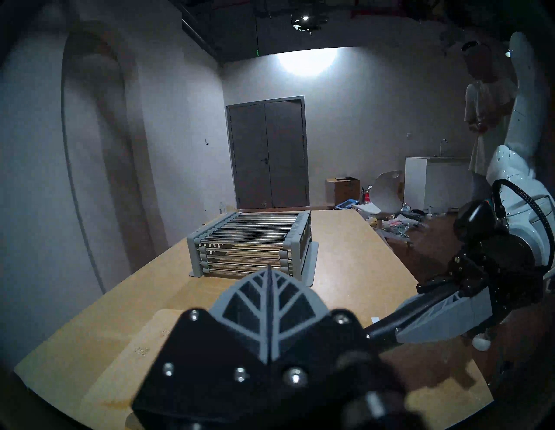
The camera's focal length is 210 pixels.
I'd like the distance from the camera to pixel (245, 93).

406 centimetres

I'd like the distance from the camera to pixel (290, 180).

427 centimetres

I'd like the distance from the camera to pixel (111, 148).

157 centimetres

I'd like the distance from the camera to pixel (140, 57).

159 centimetres

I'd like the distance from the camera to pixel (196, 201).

256 centimetres

